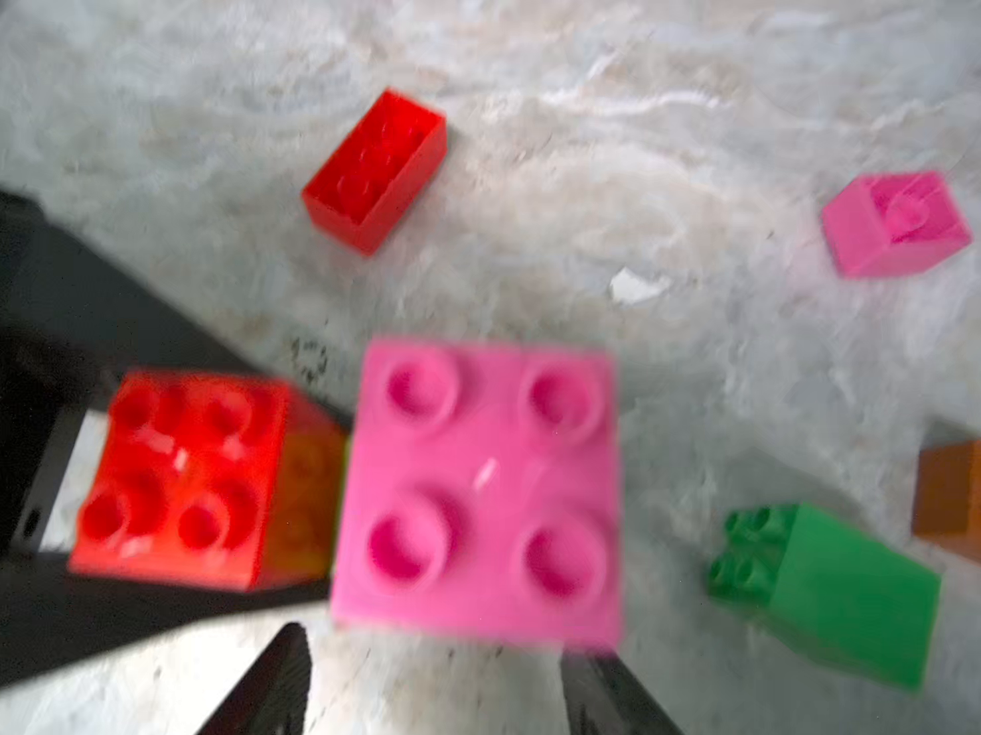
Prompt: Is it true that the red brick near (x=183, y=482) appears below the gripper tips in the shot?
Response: no

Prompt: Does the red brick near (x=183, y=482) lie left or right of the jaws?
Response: left

